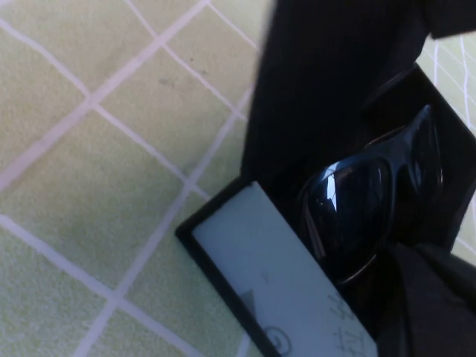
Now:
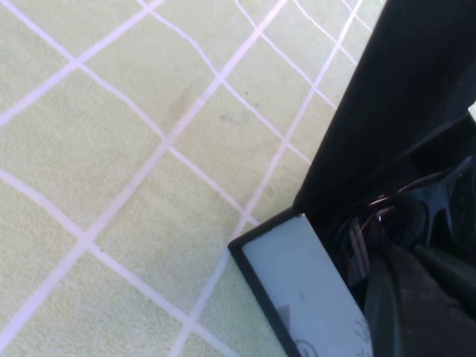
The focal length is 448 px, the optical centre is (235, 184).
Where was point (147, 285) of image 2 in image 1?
[61, 254]
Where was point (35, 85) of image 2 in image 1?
out of view
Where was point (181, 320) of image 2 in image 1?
[104, 296]
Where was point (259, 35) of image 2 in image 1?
[207, 5]
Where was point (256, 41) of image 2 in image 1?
[202, 10]
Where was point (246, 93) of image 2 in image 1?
[191, 59]
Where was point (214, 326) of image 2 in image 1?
[147, 303]
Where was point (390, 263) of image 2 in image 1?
on the gripper
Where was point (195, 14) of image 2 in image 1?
out of view
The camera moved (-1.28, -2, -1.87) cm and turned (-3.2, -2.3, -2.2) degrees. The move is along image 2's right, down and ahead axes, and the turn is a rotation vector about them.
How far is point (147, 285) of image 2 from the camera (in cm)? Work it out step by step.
Same point in image 1: (61, 254)
Lens distortion: small
With the camera's turn undone = (61, 254) rotated by (3.2, 2.3, 2.2) degrees = (80, 222)
Parallax in x = 80 - 147 = -67 px
Pixels from centre = 80 - 235 = -155 px
Depth = (focal length * move right - pixels from centre * move ahead) / parallax = (448 * (-1.28) - (-155) * (-1.87)) / (-67) = (-573.44 - 289.85) / (-67) = -863.29 / (-67) = 12.9 cm
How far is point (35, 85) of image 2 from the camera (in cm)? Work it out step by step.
Same point in image 1: out of view, so can't triangulate
Depth ≈ 13.5 cm
